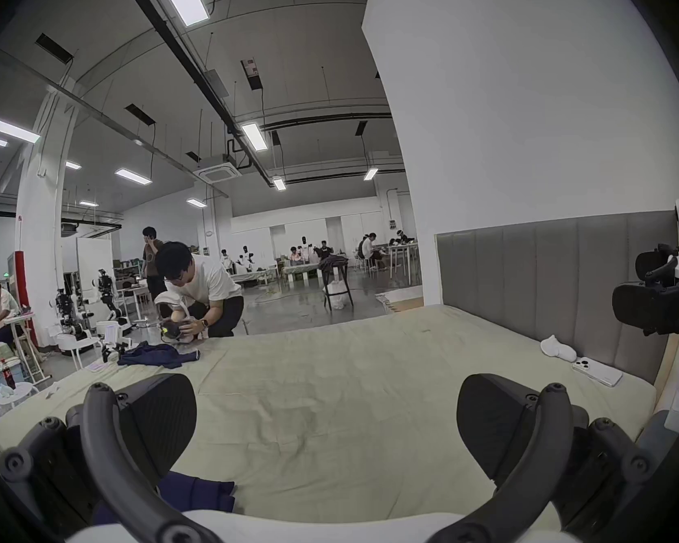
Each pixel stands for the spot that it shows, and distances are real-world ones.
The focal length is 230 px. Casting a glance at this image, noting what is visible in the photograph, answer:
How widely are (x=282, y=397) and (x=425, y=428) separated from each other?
36.8cm

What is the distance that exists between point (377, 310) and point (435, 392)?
259.6 centimetres

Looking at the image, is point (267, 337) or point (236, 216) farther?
point (236, 216)

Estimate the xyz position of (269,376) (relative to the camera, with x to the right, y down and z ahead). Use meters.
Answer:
(-0.217, 0.336, 0.665)

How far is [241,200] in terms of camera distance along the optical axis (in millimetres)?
7420

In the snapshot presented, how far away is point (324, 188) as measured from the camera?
7837 millimetres

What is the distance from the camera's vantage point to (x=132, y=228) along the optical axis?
6668 millimetres

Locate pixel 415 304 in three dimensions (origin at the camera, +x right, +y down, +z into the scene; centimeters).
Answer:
(96.7, 41.9, 282.9)

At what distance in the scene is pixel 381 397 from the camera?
20.00 inches

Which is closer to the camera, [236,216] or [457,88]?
[457,88]

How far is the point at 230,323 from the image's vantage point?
4.170 ft

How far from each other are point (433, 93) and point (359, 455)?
153.8 centimetres

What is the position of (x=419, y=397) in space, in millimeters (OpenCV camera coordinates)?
(194, 299, 482)

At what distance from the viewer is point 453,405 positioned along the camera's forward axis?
42.2 cm

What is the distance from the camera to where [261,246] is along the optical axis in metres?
7.506

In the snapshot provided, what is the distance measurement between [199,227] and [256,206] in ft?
7.575

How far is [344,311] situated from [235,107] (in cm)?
586.9

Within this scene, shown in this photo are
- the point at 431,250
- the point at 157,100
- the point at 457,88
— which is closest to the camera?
the point at 457,88

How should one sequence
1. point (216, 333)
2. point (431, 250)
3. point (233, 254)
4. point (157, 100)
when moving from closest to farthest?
point (216, 333) → point (431, 250) → point (157, 100) → point (233, 254)

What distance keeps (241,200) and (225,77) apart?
4.332m

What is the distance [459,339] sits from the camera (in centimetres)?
73.8

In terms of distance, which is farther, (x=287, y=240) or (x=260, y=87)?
(x=287, y=240)

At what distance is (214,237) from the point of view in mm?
7446
